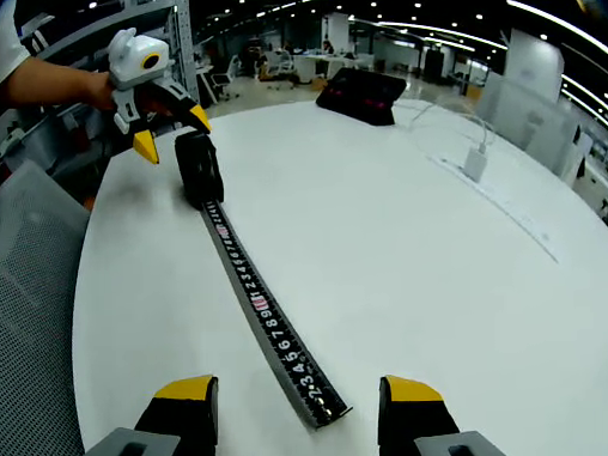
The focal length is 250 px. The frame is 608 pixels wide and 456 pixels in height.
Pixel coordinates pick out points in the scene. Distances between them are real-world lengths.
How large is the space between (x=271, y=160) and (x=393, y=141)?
23.3cm

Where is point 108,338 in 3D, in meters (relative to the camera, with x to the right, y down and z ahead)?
(-0.174, 0.093, 0.159)

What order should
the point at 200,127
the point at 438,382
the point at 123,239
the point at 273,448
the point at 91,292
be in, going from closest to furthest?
the point at 273,448 < the point at 438,382 < the point at 91,292 < the point at 123,239 < the point at 200,127

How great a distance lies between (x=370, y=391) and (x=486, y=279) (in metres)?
0.169

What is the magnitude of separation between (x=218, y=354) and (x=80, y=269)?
0.225 meters

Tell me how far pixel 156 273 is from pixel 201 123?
206 mm

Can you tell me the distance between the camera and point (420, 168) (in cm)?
36.3

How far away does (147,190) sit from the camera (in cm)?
34.4

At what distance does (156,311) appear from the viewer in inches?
7.24

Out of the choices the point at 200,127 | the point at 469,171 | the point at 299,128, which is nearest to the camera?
the point at 200,127

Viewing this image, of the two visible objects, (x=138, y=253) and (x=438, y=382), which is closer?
(x=438, y=382)

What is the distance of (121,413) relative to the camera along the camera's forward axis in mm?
114

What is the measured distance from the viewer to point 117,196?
345 millimetres

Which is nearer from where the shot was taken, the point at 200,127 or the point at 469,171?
the point at 200,127

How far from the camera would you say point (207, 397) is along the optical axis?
0.251 ft

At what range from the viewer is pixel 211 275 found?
0.215m

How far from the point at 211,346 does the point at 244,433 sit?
7.0 centimetres

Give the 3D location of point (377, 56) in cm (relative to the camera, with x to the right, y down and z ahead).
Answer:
(160.5, -379.6, 448.0)

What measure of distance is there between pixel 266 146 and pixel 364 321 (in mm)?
345

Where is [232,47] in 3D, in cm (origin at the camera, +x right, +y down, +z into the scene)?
(-144.5, -385.7, 420.1)

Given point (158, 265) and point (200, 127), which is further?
point (200, 127)

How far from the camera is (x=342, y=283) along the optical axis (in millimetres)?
209

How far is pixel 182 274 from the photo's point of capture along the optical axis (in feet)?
0.703
